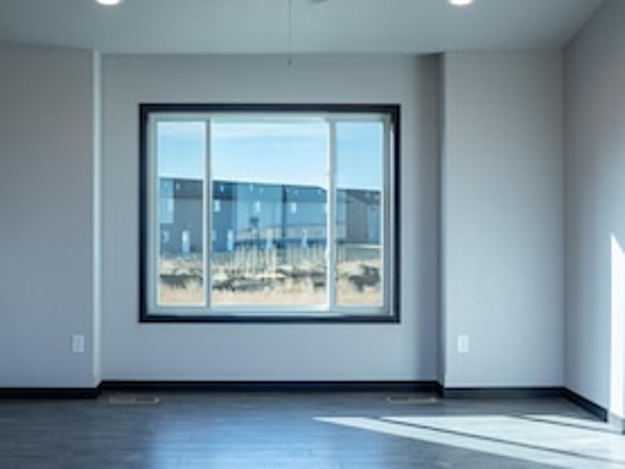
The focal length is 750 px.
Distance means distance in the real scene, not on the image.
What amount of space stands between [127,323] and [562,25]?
3.92 meters

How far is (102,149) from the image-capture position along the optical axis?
5.80 m

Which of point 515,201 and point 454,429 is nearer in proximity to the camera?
point 454,429

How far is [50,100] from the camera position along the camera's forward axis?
554 cm

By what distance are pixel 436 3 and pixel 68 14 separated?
248 centimetres

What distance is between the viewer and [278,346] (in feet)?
19.4

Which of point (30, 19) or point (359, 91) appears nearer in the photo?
point (30, 19)

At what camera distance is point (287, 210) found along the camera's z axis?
6145 mm

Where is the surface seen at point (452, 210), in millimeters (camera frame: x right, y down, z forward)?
(1046, -185, 5771)

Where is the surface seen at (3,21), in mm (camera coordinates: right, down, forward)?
(-2146, -1479, 5039)

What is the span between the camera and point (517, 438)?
4.74 m

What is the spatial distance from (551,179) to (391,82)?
1.43 meters

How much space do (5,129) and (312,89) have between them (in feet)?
7.79

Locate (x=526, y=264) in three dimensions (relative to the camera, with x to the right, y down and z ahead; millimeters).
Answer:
(1610, 225, 5822)

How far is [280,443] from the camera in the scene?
448cm

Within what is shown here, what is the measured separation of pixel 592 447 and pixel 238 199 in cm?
312

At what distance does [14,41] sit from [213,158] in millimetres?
1740

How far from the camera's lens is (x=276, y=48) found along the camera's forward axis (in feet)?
18.7

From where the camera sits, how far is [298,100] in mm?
5912

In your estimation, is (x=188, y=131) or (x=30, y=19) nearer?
(x=30, y=19)

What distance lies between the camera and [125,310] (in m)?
5.84
